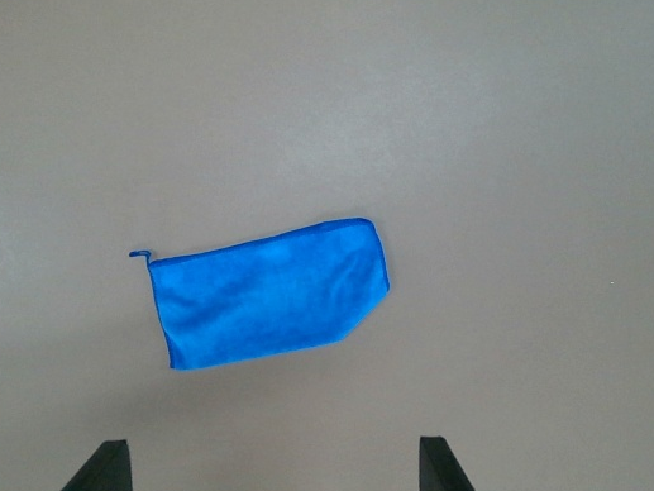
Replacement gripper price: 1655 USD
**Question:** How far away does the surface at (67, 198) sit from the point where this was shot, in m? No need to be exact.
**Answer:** 0.60

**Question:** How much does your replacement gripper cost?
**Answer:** 1655 USD

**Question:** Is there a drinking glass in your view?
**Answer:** No, there isn't.

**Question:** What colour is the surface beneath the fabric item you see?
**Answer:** The surface is a plain grey.

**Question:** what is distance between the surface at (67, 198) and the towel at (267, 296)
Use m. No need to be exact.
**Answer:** 0.28

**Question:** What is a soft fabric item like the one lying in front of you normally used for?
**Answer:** Wiping or drying things

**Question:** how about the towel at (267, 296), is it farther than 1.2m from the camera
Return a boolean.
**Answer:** False

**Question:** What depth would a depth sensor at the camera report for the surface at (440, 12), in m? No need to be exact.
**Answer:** 0.60

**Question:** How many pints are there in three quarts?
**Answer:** There are six pints in three quarts.

